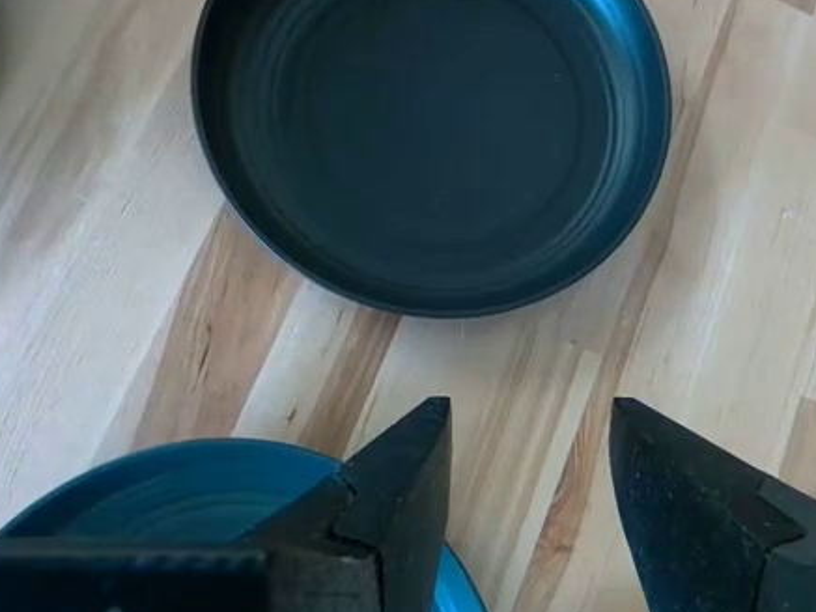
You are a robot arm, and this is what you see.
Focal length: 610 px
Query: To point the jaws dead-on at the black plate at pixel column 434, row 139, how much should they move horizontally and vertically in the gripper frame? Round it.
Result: left 0.03 m, up 0.04 m
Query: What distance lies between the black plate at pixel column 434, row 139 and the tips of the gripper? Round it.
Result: 0.19 m
